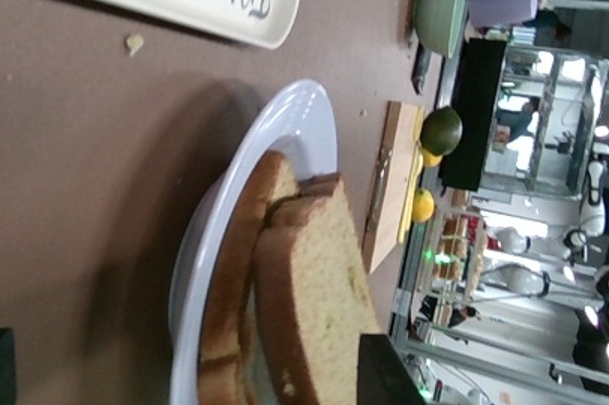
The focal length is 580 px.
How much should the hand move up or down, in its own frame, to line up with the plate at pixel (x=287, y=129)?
0.056 m up
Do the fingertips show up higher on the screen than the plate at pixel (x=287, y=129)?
no
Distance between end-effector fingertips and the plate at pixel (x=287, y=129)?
0.166 m
